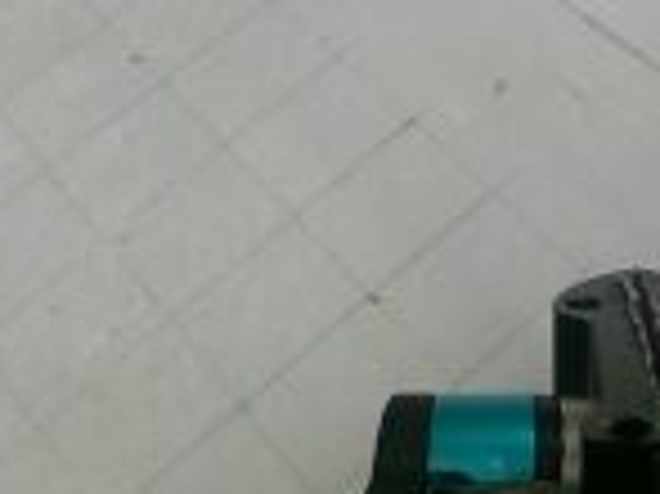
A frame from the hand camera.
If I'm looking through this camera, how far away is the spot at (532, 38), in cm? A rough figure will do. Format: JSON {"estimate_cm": 15}
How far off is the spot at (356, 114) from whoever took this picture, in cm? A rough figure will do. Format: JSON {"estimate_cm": 16}
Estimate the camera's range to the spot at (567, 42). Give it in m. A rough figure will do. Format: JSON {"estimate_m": 0.15}
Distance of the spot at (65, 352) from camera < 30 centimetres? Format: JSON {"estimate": true}
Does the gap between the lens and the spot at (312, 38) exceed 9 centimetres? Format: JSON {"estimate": true}
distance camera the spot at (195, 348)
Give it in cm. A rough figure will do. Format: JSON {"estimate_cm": 15}
